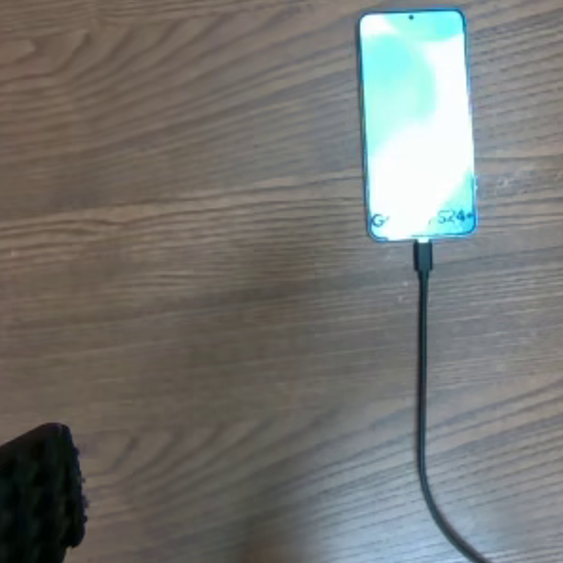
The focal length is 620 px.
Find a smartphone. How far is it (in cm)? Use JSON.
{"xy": [416, 103], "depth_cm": 42.5}
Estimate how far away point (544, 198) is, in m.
0.44
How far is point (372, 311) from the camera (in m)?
0.43
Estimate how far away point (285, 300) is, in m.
0.43
